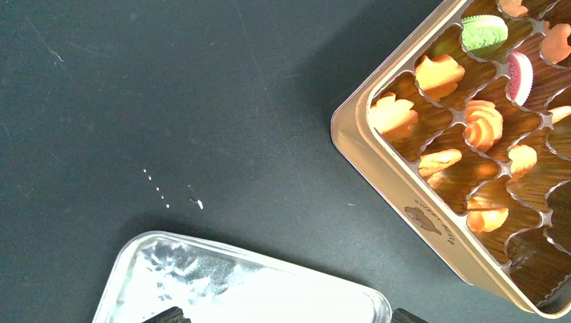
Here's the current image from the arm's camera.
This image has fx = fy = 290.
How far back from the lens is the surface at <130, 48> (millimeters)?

Around 185 mm.

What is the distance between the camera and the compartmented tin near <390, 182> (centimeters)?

Close to 18.1 cm.

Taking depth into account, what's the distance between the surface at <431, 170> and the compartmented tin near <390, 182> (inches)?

Estimated: 1.0 in.

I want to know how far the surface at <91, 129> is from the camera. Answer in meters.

Close to 0.179 m.

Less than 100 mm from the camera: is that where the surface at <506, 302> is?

no

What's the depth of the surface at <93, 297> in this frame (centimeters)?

17.6 cm from the camera.

